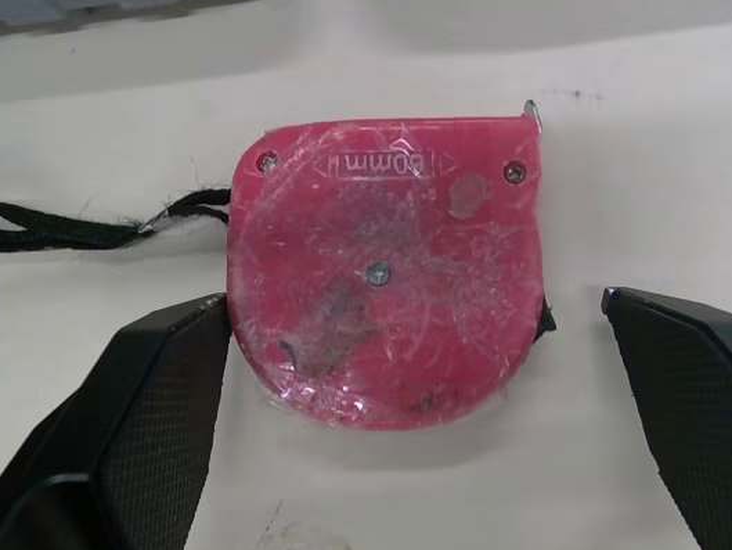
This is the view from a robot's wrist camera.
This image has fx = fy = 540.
[request] Between the tape measure near (385, 281) and the spot at (446, 209), how far is it?
[reply] 0.7 inches
[request] In terms of distance to the camera, which is greater: the tape measure near (385, 281) or the spot at (681, 186)?
A: the spot at (681, 186)
B: the tape measure near (385, 281)
[reply] A
[request] If you measured straight from the spot at (352, 233) to the spot at (139, 100) with a ruler, what would you get?
A: 1.6 inches
B: 6.3 inches
C: 2.5 inches
D: 4.0 inches
[reply] C
[request] Along the viewing direction, how far away is the spot at (352, 233)?
A: 3.6 inches
B: 0.8 inches
C: 1.7 inches
D: 0.4 inches
[reply] A
[request] Work out how far the spot at (277, 499) is from the camera's viewpoint.
A: 4.4 inches
B: 2.1 inches
[reply] A
[request] distance camera the spot at (139, 175)
A: 2.5 inches
B: 8.4 inches
C: 1.4 inches
D: 4.6 inches
[reply] D
[request] What distance is there between the spot at (277, 499) and the spot at (139, 175)?
A: 5.1 inches
B: 8.8 inches
C: 2.9 inches
[reply] C
